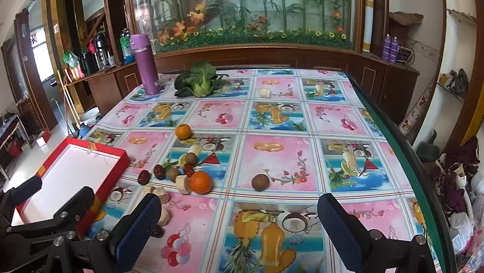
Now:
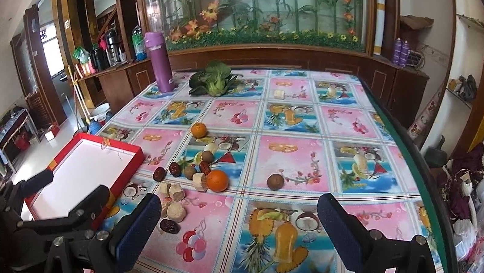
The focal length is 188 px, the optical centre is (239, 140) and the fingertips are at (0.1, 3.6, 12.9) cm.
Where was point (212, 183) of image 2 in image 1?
[196, 186]
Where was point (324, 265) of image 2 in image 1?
[313, 268]
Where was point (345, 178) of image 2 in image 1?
[334, 176]
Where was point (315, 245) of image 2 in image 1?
[303, 247]
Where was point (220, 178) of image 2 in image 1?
[203, 180]
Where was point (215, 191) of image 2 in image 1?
[199, 193]
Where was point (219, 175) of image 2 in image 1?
[202, 177]
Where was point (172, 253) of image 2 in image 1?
[157, 258]
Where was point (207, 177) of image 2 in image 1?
[191, 179]
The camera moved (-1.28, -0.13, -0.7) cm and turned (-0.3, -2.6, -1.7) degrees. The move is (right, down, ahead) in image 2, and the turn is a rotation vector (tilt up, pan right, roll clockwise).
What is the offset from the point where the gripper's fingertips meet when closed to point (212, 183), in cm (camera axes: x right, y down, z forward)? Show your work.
Same point in image 1: (196, 186)
Lens distortion: small
With the camera's turn undone = (196, 186) rotated by (0.3, 2.6, 1.7) degrees = (204, 183)
Shift in x = 204 - 212 = -8 px, too small to triangulate
Depth by eye ≈ 26.3 cm
Right of the camera ≈ -3.9 cm
Down from the camera ≈ 6.3 cm
Offset = (right, down, depth) - fingertips = (-3.9, 6.3, 26.3) - (0.1, 3.6, 12.9) = (-4.0, 2.7, 13.4) cm
Would closing now pinch that exact spot? no
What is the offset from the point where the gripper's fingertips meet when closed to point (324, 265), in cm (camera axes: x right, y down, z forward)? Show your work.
Same point in image 1: (313, 268)
Lens distortion: too large to triangulate
Depth by eye ≈ 17.0 cm
Right of the camera ≈ 10.2 cm
Down from the camera ≈ 15.0 cm
Offset = (right, down, depth) - fingertips = (10.2, 15.0, 17.0) - (0.1, 3.6, 12.9) = (10.1, 11.4, 4.1) cm
Would closing now pinch that exact spot? no
